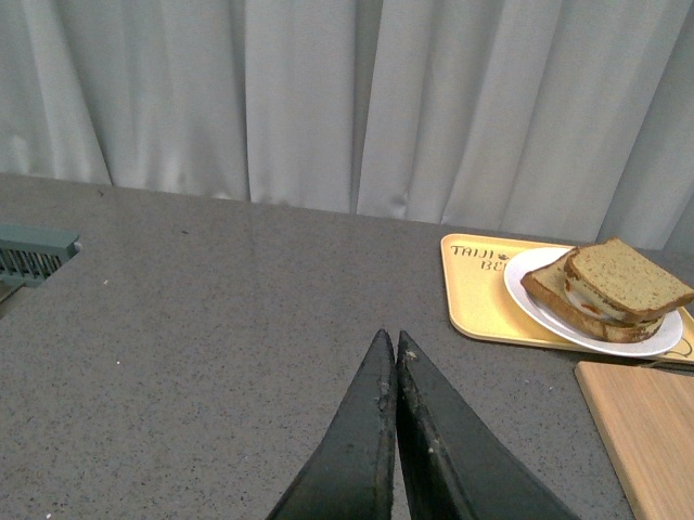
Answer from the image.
depth from camera for pixel [558, 400]
Give it in cm. No need to be exact. Answer in JSON. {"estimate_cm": 44}
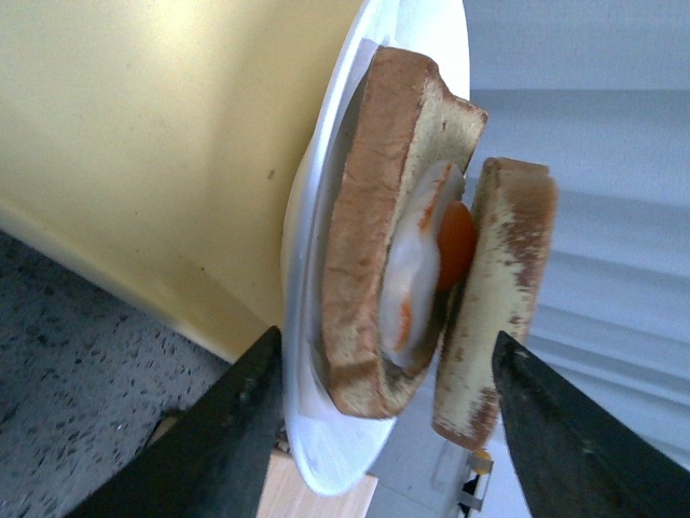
depth from camera for pixel [648, 340]
Give it in cm. No need to be exact. Answer in JSON. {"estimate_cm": 59}
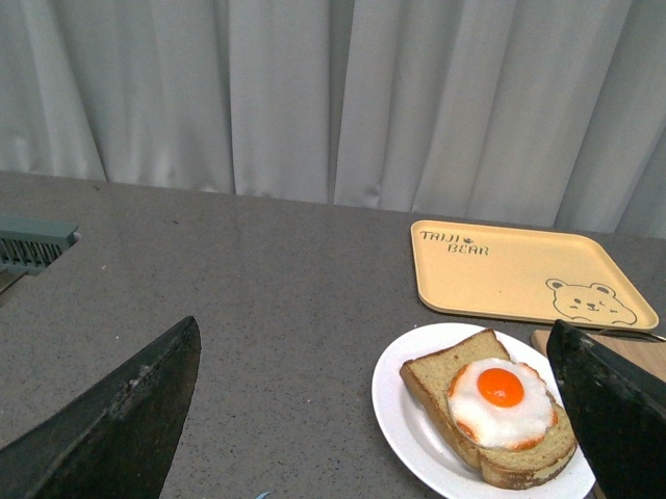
depth from camera for pixel [254, 280]
Give it in cm. No need to be exact. Answer in JSON. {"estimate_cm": 57}
